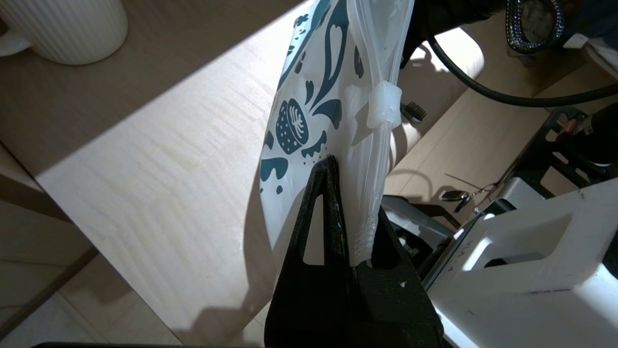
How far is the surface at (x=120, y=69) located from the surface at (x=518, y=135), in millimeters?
~1505 mm.
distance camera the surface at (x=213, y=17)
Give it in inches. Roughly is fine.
~14 in.
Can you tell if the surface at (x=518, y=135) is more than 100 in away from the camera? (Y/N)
N.
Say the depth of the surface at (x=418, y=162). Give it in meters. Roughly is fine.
~1.21 m.
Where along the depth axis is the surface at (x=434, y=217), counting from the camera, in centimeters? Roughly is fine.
~93 cm.
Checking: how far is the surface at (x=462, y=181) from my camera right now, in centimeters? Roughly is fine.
~123 cm.
